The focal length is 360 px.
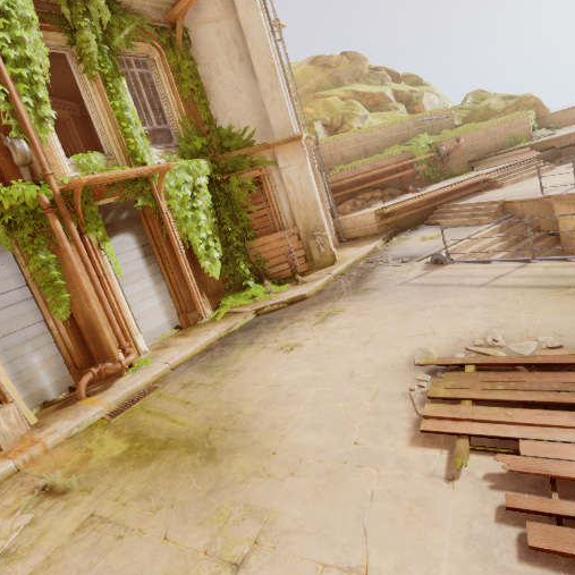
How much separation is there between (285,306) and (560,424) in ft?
24.1

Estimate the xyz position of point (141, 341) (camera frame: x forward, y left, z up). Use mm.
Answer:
(9864, 3814, -1390)

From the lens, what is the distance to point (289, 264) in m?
12.4

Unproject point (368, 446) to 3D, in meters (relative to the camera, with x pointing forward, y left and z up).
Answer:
(4.44, -0.98, -1.89)

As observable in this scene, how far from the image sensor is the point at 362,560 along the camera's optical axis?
10.6ft

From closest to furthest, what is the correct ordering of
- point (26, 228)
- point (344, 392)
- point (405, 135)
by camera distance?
point (344, 392), point (26, 228), point (405, 135)

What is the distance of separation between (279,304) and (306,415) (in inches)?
205

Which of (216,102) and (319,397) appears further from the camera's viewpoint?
(216,102)

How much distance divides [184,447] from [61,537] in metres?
1.62

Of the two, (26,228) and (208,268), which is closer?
(26,228)

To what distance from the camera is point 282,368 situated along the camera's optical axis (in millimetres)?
6985

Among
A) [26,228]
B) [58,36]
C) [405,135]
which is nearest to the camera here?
[26,228]

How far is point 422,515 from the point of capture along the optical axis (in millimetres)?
3425

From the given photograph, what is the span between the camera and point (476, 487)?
3494mm

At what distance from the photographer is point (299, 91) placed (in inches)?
1079

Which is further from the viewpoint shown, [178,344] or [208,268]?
[208,268]

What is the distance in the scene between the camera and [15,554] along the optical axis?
15.5 feet

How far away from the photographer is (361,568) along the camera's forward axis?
3.19 meters

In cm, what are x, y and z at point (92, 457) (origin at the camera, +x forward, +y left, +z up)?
(619, 311, -270)

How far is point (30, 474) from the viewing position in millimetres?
6299

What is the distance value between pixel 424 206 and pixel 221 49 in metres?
9.59

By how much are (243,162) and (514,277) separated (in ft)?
27.5

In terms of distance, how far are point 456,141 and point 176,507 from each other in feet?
62.9
